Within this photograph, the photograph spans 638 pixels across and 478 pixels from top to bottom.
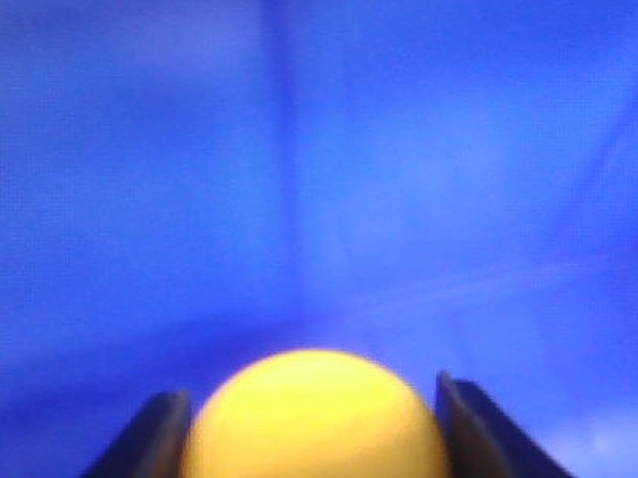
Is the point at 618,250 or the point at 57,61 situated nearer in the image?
the point at 57,61

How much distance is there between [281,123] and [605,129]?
0.067m

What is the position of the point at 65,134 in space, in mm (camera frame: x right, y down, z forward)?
(-37, -15, 112)

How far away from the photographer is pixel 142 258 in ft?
0.484

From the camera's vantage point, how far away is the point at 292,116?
0.401 ft

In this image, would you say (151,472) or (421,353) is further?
(421,353)

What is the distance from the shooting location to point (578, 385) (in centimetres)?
19.1

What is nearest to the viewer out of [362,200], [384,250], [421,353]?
[362,200]

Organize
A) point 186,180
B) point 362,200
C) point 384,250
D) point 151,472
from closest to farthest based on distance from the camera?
point 151,472 → point 186,180 → point 362,200 → point 384,250

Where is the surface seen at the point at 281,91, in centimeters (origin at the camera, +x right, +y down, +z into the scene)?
(-0.6, -2.2, 11.6)

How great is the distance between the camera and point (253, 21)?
0.103 meters

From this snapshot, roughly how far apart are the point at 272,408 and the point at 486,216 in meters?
0.083

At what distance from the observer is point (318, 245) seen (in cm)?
16.2

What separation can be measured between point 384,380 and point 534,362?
0.095 meters

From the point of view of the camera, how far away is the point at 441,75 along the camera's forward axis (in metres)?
0.123

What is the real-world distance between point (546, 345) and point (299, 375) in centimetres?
10.5

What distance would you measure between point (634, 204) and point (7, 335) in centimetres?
14.3

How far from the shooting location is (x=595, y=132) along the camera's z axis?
0.151 metres

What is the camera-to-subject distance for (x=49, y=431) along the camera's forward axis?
18.3 centimetres

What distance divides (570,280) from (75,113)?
140 mm

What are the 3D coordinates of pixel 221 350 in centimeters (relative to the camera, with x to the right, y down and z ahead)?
(-2.4, 2.7, 19.0)

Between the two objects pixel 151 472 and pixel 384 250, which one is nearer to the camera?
pixel 151 472

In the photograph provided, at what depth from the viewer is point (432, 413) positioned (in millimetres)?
111
